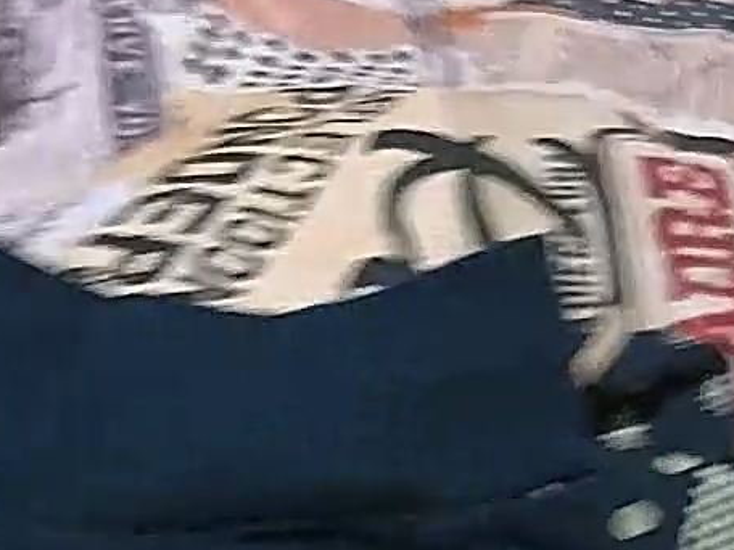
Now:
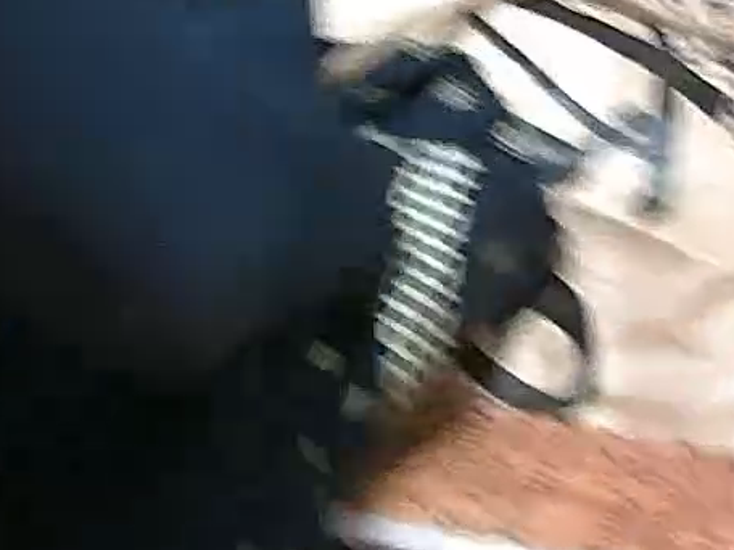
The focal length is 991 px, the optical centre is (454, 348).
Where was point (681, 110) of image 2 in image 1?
hidden
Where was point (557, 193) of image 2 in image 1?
out of view
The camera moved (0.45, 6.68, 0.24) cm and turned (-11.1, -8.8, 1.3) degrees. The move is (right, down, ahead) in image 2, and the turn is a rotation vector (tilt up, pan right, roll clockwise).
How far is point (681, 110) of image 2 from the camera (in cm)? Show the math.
Same point in image 1: hidden, so can't triangulate
Estimated depth ≈ 26.5 cm
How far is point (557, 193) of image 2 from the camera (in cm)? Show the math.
Same point in image 1: out of view, so can't triangulate
Estimated depth ≈ 26.1 cm
